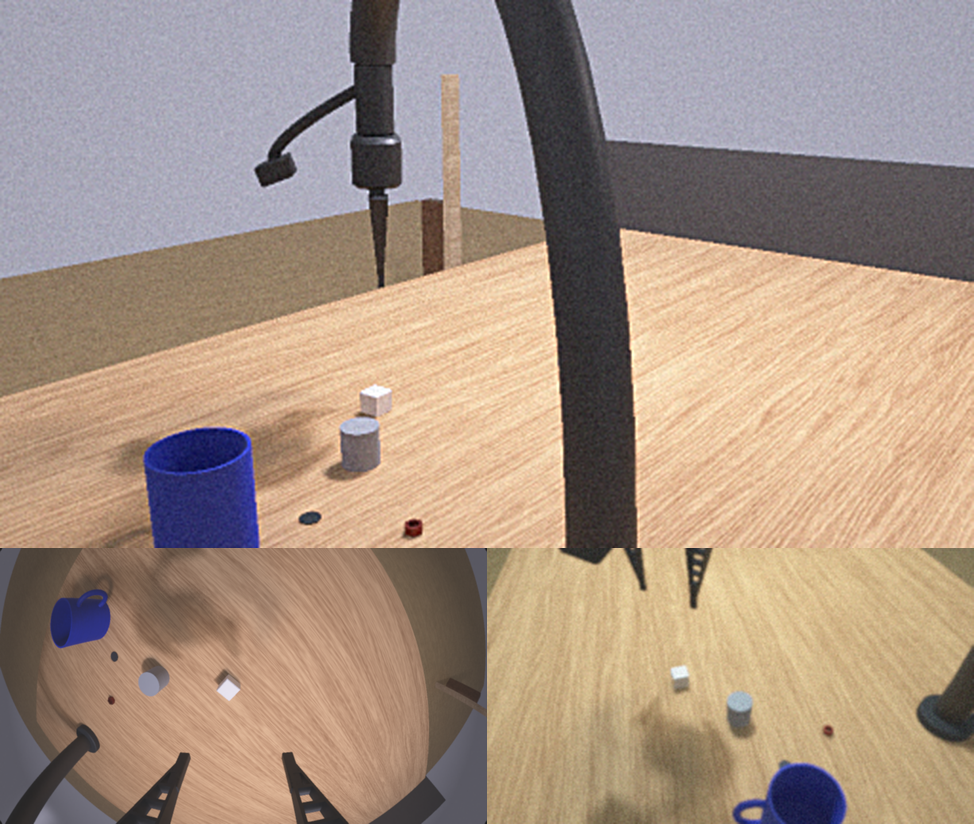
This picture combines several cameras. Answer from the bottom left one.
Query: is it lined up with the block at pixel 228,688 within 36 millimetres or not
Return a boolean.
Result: True
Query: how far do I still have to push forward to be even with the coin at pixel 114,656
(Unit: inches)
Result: Around 6.3 inches
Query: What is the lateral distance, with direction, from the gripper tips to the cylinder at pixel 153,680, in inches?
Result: Left by 5.3 inches
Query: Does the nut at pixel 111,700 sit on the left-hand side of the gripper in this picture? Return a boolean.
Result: True
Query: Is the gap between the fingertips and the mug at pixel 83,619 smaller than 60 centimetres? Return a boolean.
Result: True
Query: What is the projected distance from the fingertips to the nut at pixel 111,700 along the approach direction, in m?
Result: Around 0.162 metres
